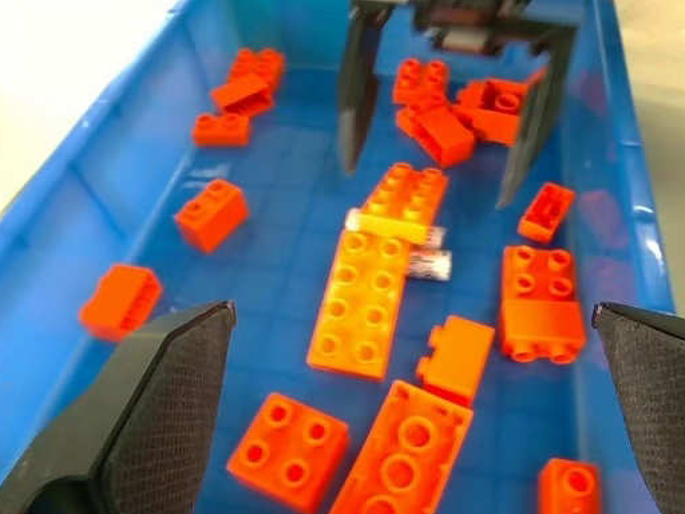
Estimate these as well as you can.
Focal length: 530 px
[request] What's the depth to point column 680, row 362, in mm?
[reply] I'd estimate 72 mm.
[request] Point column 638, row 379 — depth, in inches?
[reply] It's about 3 in away.
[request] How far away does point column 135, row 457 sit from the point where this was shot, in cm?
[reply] 6 cm, roughly.
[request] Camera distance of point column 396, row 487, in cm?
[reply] About 17 cm from the camera.
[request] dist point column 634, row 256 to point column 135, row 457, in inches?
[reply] I get 6 in.
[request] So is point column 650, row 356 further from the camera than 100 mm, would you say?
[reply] Nope.
